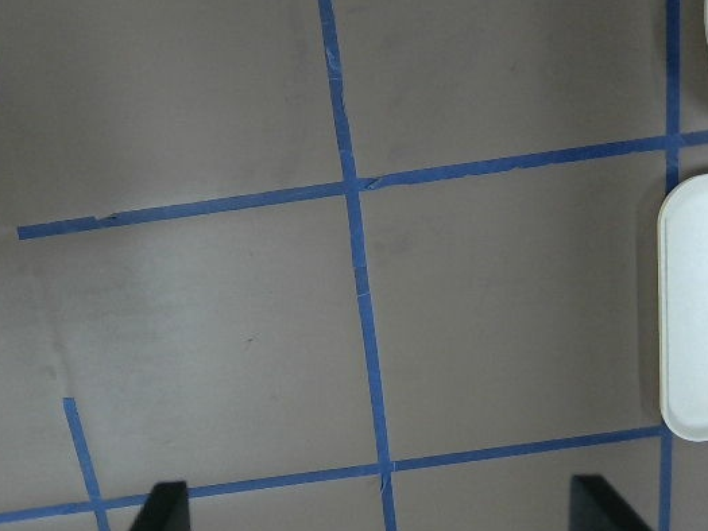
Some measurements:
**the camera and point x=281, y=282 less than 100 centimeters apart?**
yes

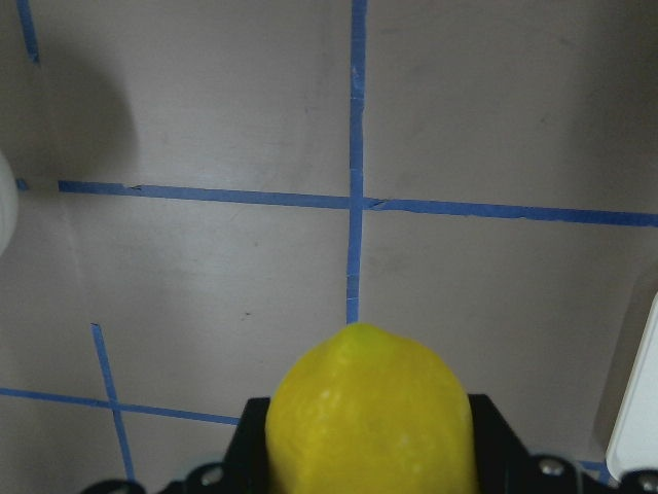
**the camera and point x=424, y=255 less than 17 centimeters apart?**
no

